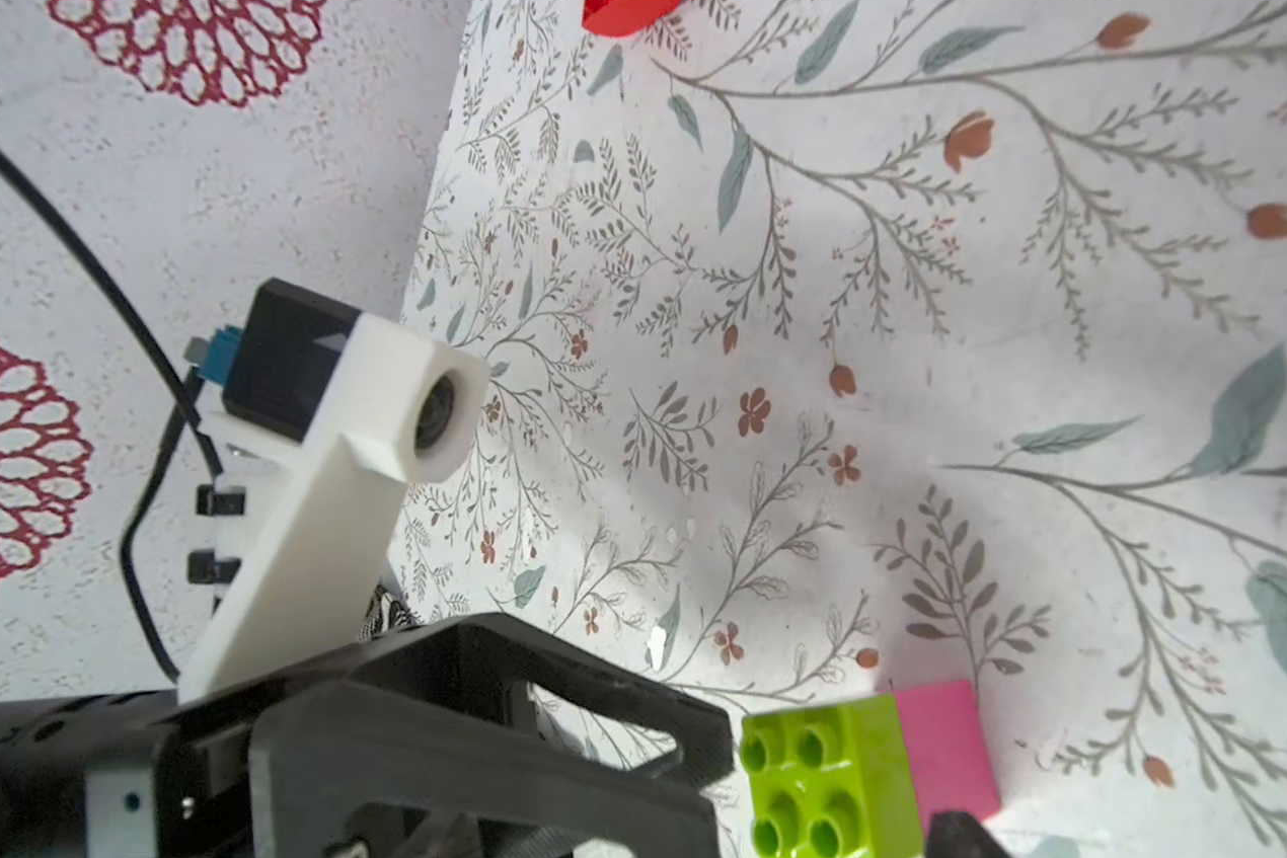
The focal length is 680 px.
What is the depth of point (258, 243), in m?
0.540
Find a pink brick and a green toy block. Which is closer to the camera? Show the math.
Pink brick: at (947, 751), depth ≈ 16.5 cm
Green toy block: at (825, 760), depth ≈ 14.5 cm
Comparison: 14.5 < 16.5
Answer: green toy block
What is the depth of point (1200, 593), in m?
0.149
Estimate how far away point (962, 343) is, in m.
0.196
